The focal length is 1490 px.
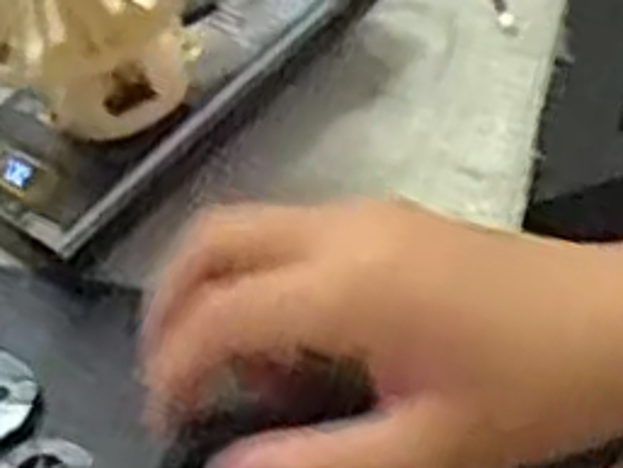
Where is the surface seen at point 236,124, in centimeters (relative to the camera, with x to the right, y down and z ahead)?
(-2.3, -3.4, 46.2)

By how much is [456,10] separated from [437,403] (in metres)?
0.204

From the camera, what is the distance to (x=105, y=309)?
0.432m

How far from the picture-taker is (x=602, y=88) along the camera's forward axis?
1059 mm

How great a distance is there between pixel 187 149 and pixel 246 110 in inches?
0.95

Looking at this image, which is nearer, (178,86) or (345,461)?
(345,461)

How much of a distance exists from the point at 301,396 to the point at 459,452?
0.056 metres

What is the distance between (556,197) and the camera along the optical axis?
1118mm

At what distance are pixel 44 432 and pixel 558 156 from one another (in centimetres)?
75.7

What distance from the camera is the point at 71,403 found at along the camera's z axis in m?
0.409

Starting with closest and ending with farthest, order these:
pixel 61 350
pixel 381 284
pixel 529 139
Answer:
pixel 381 284, pixel 61 350, pixel 529 139

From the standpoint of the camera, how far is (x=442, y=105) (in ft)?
1.587

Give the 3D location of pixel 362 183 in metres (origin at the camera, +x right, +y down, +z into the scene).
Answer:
(0.016, -0.016, 0.464)

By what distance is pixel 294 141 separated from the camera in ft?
1.530

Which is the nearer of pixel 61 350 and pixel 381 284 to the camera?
pixel 381 284

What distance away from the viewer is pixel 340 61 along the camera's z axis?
48.0cm

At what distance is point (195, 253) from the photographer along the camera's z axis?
373 millimetres

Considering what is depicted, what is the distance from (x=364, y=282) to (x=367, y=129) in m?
0.141

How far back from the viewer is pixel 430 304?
1.112 ft

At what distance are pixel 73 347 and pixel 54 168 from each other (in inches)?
2.31

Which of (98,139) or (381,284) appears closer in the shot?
(381,284)

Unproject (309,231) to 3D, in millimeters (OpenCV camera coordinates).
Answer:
(-1, -1, 356)

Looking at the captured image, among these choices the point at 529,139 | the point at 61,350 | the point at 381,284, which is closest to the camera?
the point at 381,284
